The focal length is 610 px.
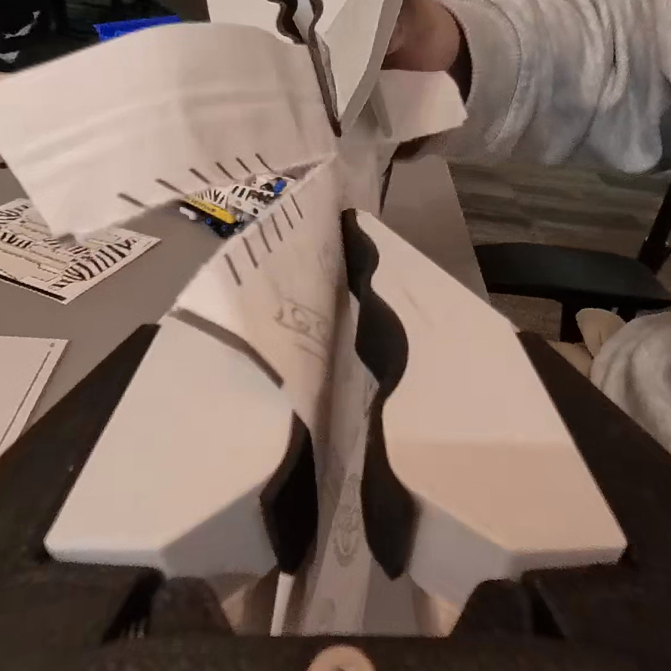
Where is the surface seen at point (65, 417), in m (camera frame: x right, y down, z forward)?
(-0.035, 0.010, 0.082)

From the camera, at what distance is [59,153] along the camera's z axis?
96 mm

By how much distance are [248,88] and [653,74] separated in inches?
14.80

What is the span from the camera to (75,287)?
16.87 inches

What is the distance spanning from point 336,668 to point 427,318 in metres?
0.055

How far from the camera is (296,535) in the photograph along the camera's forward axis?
3.03 inches

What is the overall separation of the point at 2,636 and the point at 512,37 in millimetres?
374

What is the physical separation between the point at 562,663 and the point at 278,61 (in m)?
0.116

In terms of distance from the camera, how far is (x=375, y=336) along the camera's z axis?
0.353 ft

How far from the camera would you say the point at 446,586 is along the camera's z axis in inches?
3.02

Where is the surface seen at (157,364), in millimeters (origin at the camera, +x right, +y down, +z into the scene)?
(-26, 4, 90)

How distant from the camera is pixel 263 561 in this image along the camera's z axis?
0.074 meters

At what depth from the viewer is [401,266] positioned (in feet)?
0.362

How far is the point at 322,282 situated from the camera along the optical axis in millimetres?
110

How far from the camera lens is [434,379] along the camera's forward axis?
0.087 meters

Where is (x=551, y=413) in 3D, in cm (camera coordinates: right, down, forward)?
(2.9, 1.0, 8.2)
